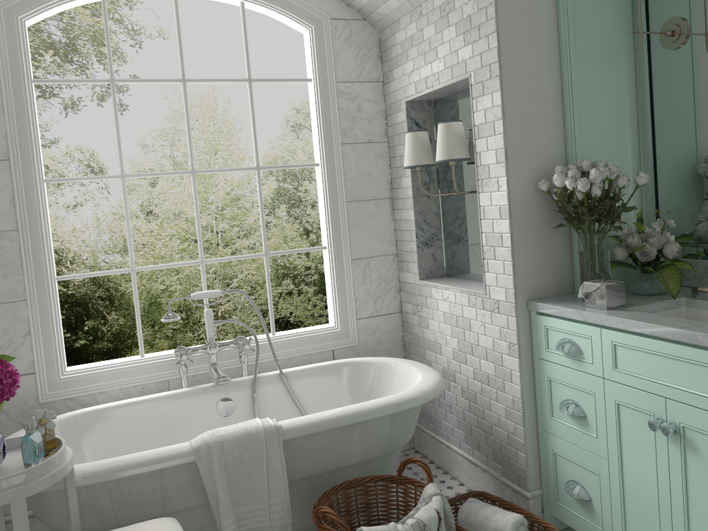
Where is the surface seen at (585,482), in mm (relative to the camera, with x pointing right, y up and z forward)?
(1021, -1071, 2706)

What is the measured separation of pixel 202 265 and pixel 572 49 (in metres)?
2.28

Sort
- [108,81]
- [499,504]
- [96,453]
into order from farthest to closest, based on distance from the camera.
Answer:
[108,81] > [96,453] > [499,504]

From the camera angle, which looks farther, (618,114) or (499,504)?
(618,114)

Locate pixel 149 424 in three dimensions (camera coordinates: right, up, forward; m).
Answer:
(-1.05, -0.95, 3.15)

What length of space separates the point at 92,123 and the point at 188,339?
3146 millimetres

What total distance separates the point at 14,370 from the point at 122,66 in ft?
22.4

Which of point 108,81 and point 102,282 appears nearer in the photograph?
point 108,81

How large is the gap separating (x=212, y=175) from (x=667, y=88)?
662cm

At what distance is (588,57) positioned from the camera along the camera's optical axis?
9.72ft

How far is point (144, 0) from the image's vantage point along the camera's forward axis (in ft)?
26.7

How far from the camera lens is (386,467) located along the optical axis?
9.76ft

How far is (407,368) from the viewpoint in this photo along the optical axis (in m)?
3.37

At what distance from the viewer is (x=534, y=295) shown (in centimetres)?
295

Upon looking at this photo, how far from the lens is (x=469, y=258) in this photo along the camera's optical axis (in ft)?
11.7

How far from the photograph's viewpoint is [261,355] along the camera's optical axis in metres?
3.68

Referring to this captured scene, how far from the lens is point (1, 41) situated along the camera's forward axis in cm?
311

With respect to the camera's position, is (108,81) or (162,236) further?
(162,236)

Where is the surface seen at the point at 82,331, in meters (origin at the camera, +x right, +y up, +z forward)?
(-3.53, -1.20, 7.98)

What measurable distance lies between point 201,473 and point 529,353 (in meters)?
1.59

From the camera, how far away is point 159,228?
8.31m

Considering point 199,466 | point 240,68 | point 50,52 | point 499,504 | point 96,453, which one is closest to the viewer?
point 199,466

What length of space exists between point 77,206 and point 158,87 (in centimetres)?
190
